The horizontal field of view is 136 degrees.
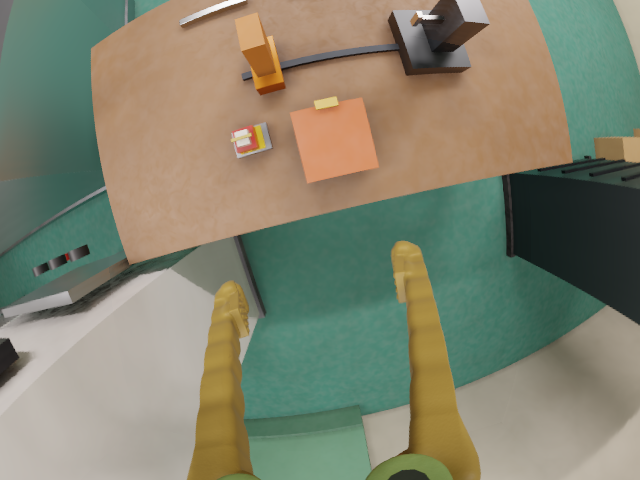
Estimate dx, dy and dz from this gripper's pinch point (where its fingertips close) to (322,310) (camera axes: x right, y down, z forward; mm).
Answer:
(15, 368, 1296)

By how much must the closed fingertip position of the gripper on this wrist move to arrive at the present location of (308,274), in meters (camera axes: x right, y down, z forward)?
(-0.059, 0.157, 1.240)

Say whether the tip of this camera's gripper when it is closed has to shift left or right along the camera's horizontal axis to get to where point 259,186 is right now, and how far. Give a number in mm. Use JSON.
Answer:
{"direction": "left", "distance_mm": 135}

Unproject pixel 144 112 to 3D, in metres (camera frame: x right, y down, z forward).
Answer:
(-0.447, -0.324, 0.530)

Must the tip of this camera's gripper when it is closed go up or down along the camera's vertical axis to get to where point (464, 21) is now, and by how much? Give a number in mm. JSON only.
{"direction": "up", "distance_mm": 409}

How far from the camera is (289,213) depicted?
23.84 inches

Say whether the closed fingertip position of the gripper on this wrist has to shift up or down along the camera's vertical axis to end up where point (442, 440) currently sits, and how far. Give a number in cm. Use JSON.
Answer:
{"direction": "down", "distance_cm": 1.8}

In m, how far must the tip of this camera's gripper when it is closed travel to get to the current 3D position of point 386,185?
0.47

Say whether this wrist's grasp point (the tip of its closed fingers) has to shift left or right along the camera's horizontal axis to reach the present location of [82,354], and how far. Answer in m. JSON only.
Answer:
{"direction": "left", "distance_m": 0.418}

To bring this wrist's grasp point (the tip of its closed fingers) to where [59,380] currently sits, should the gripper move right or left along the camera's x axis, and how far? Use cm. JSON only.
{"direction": "left", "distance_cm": 41.6}

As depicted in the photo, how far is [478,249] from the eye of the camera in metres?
1.40

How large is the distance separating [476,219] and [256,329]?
1426mm

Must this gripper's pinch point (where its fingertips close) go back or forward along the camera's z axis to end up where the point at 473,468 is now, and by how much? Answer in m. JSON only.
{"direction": "back", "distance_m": 0.138}

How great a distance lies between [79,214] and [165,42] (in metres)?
1.50

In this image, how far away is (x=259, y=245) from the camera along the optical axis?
4.486 feet

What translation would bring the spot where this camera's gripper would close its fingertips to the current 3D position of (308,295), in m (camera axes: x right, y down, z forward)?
(-0.061, 0.277, 1.271)

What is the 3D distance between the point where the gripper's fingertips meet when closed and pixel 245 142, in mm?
414

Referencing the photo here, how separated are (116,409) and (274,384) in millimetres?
1429

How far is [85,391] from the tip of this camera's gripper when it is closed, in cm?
48.3

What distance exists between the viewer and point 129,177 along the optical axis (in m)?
0.57
